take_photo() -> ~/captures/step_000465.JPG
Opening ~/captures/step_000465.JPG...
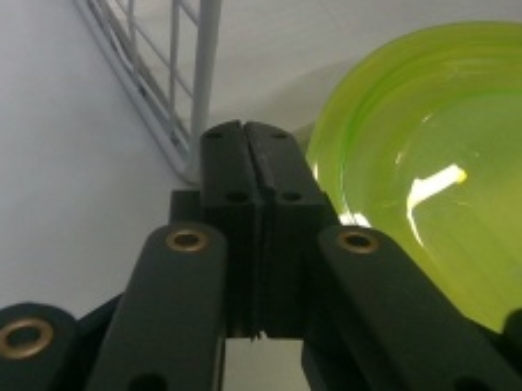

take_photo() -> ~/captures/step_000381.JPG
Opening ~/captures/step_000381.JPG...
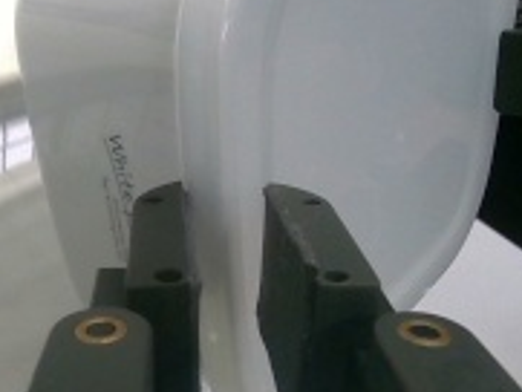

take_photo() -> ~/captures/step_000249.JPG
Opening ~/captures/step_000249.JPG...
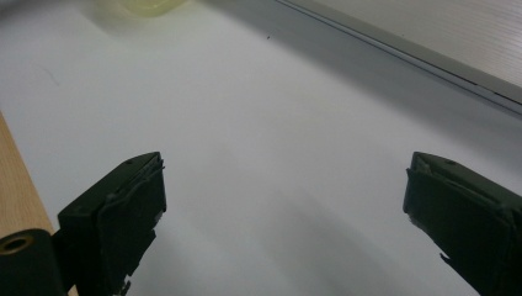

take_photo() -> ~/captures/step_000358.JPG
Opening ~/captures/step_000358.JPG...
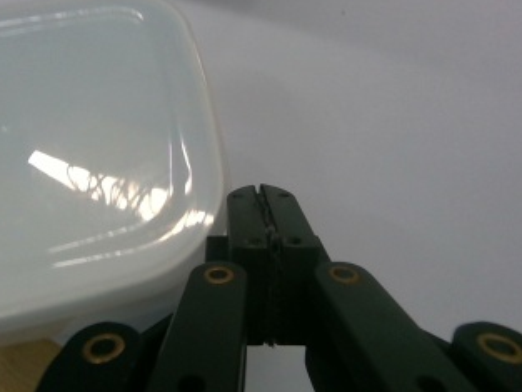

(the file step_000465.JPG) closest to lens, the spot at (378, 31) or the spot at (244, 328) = spot at (244, 328)
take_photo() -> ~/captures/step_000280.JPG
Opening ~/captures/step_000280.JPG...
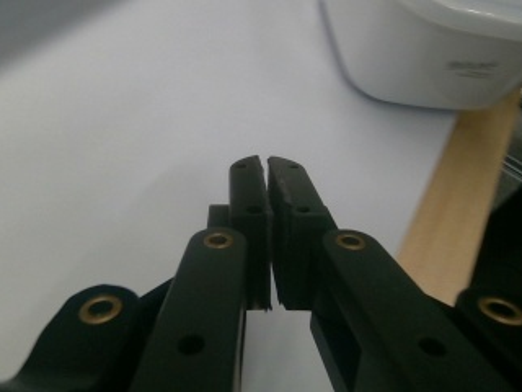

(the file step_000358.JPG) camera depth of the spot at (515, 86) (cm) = 21.2
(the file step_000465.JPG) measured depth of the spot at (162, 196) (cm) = 15.9
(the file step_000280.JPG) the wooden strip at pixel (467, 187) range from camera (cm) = 20.7
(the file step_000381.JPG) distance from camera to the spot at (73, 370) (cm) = 6.5
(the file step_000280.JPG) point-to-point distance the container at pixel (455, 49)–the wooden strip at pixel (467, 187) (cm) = 7.5
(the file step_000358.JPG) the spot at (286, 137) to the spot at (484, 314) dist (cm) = 11.6
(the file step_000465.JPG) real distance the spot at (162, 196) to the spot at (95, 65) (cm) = 6.0
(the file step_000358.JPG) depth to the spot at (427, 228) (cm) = 17.3
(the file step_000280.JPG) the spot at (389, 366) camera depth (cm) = 5.2
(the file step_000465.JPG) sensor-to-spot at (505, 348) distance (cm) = 6.6
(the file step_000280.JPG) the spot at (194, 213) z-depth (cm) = 14.8
